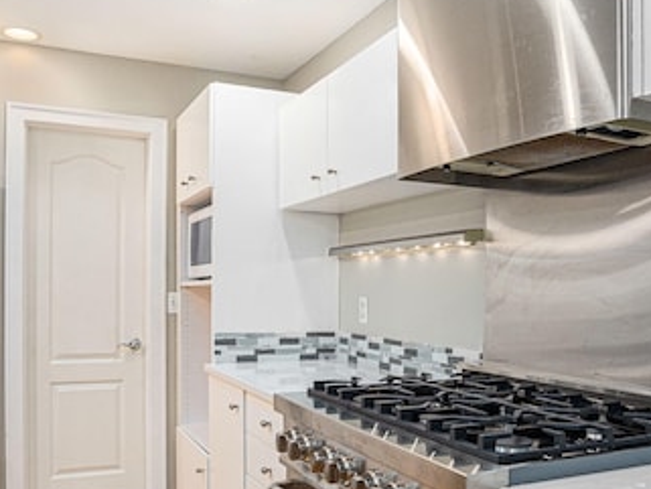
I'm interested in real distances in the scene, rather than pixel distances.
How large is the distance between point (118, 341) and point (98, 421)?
45 cm

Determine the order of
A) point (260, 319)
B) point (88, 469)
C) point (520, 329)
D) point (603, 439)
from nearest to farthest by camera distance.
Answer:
point (603, 439)
point (520, 329)
point (260, 319)
point (88, 469)

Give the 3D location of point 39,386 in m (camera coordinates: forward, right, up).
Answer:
(3.67, -1.55, -0.77)

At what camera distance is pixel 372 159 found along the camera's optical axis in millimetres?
2337

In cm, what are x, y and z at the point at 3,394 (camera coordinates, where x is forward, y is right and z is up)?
(348, -165, -77)

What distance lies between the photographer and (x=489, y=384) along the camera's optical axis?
2.01m

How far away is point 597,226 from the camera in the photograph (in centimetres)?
183

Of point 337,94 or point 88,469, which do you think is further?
point 88,469

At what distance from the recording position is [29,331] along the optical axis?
12.0 feet

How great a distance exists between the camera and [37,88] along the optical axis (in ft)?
12.0

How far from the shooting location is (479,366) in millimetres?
2234

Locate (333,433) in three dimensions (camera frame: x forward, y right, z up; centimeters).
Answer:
(170, 2, -48)

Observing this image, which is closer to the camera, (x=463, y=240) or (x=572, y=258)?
(x=572, y=258)

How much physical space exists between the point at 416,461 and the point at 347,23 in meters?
2.44

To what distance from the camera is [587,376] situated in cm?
181

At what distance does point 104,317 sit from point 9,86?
129 cm

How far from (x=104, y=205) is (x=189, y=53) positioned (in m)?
0.96

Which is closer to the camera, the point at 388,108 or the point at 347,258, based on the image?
the point at 388,108

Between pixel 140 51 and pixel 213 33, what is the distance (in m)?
0.52

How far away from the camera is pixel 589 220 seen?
1.86 metres

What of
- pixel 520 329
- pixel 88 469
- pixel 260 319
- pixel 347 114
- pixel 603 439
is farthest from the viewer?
pixel 88 469

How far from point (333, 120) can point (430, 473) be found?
64.9 inches

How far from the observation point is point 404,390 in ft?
6.35
